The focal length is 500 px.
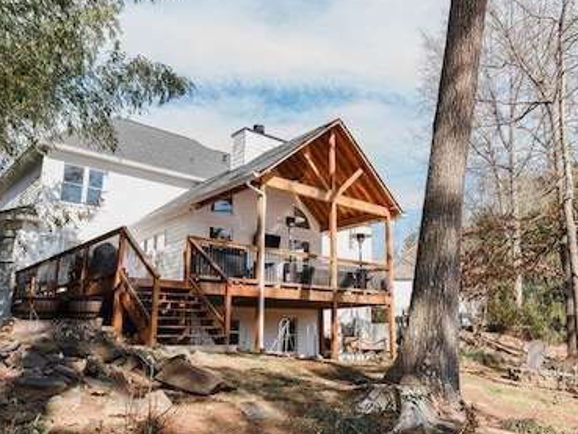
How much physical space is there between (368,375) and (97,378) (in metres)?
3.82

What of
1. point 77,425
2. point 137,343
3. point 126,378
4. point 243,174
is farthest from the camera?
point 243,174

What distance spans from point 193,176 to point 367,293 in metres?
8.37

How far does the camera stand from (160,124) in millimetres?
21723

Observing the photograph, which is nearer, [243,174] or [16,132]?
[16,132]

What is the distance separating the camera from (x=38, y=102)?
838cm

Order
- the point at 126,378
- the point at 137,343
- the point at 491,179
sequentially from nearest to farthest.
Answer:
the point at 126,378 → the point at 137,343 → the point at 491,179

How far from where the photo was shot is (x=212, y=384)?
5.46 meters

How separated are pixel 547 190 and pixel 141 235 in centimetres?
1248

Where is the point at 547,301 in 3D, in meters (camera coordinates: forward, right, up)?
(20.49, 11.38, -3.73)

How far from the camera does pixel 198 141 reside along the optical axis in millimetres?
22733

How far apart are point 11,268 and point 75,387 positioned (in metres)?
11.9

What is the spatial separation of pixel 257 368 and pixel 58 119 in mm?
6379

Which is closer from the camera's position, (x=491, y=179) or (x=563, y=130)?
(x=563, y=130)

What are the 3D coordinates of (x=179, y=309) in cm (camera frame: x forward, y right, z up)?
(1041, -214, -187)

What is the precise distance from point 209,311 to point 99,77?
490 centimetres

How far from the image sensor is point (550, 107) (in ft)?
28.0

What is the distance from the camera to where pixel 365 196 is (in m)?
15.5

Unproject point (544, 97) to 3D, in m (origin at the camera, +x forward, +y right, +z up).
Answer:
(8.62, 4.66, 2.18)

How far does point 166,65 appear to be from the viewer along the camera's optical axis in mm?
10084

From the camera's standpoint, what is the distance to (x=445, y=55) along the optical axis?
629cm

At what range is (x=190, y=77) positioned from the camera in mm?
10343
